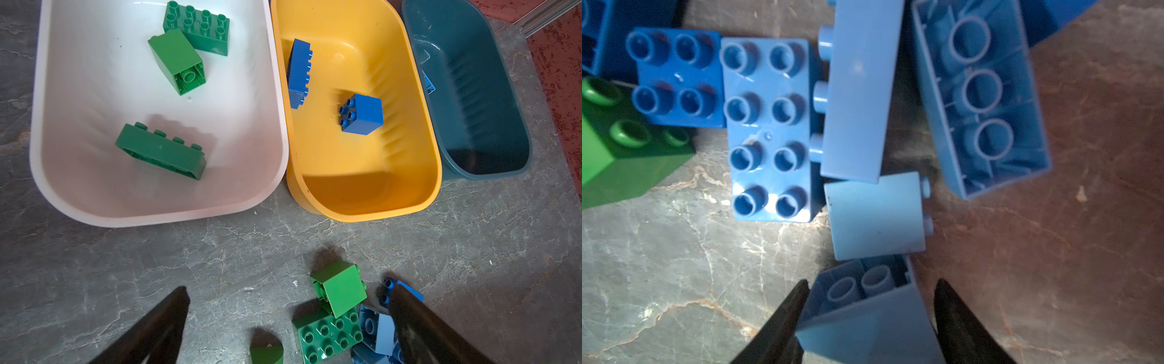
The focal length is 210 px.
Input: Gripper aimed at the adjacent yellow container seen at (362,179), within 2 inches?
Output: No
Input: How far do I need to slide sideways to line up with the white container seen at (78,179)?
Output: 5.9 inches left
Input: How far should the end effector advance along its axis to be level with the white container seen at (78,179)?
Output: Roughly 2.8 inches
